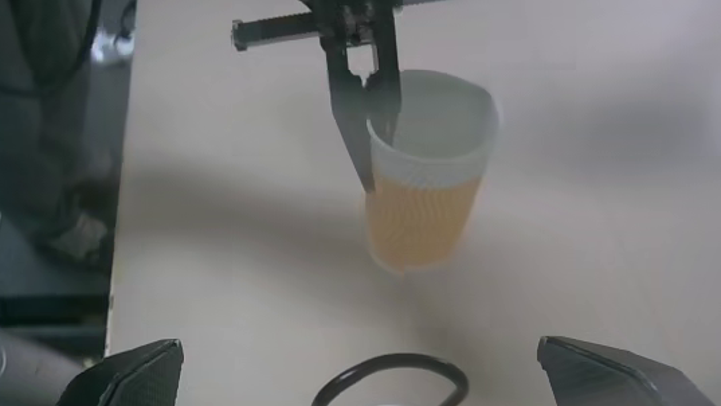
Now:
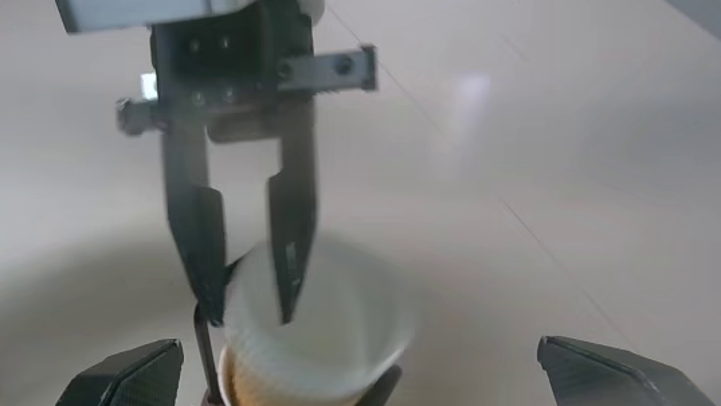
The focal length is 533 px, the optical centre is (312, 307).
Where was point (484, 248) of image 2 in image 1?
hidden
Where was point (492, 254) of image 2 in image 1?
hidden
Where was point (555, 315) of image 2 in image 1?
out of view
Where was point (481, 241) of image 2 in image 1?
hidden
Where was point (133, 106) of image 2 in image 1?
moved
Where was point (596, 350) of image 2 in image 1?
on the gripper
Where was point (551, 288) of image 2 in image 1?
out of view
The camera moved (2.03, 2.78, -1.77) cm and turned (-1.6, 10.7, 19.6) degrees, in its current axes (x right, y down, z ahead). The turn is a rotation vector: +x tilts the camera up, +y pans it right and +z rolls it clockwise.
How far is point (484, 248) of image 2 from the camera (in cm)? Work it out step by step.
Match in image 1: hidden, so can't triangulate
Estimated depth ≈ 41.5 cm
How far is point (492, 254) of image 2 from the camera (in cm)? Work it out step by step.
Match in image 1: hidden, so can't triangulate
Estimated depth ≈ 41.4 cm
